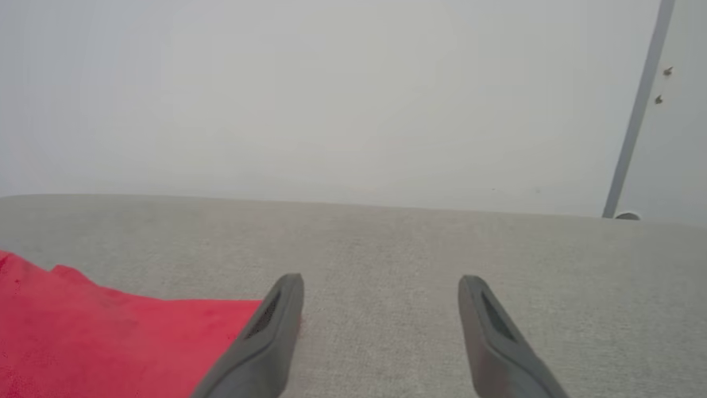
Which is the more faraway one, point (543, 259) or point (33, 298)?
Point (543, 259)

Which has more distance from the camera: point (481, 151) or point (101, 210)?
Point (481, 151)

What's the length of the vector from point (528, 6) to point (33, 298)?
Approx. 569 mm

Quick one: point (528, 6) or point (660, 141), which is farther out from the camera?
Point (660, 141)

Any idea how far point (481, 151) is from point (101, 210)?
Approx. 519 mm

